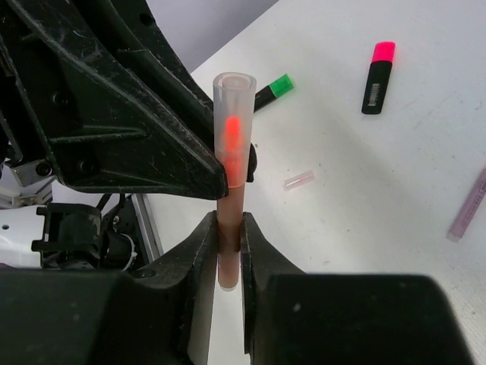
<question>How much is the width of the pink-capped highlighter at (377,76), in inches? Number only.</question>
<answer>1.0</answer>
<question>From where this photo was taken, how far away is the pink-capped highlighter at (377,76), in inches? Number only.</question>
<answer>15.1</answer>
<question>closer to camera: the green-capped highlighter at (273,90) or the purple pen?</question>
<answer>purple pen</answer>
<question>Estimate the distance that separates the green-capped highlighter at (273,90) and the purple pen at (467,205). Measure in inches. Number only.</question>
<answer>11.6</answer>
